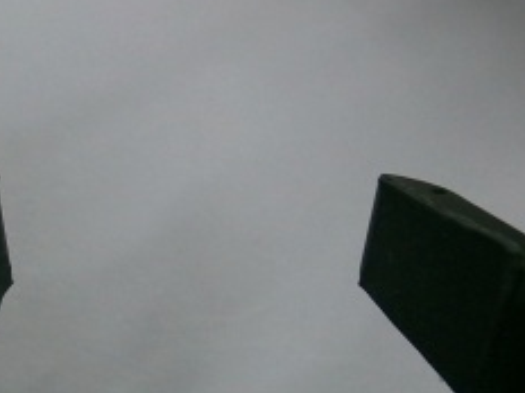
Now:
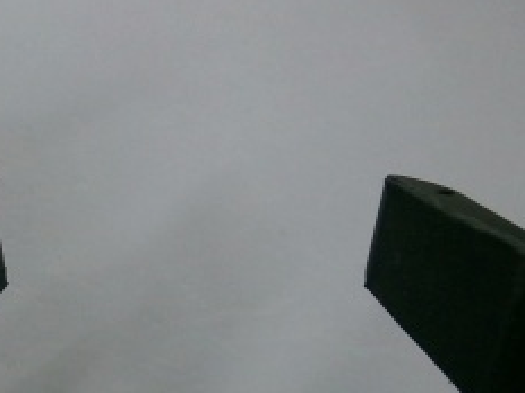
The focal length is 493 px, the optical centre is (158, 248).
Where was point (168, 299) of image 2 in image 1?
[159, 299]
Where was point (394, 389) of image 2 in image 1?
[384, 390]
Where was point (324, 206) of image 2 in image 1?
[314, 209]
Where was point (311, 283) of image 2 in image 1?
[301, 284]
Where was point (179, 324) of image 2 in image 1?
[170, 324]
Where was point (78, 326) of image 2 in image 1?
[68, 326]
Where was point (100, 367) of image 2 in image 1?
[90, 366]
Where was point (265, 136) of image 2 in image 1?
[256, 140]
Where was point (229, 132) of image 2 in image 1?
[221, 135]
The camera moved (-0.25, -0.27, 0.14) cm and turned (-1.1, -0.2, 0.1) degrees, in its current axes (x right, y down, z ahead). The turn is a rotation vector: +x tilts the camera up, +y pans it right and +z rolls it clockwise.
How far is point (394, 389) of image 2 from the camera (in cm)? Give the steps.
Same point in image 1: (384, 390)
Lens distortion: small
With the camera's turn undone = (384, 390) rotated by (1.1, 0.2, -0.1) degrees = (385, 380)
Parallax in x = 385 - 394 = -9 px, too small to triangulate
Estimated depth ~ 16.1 cm
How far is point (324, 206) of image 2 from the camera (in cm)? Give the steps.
Same point in image 1: (314, 209)
Lens distortion: small
With the camera's turn undone = (314, 209) rotated by (1.1, 0.2, -0.1) degrees = (316, 199)
Parallax in x = 316 - 324 = -8 px, too small to triangulate
Estimated depth ~ 18.8 cm
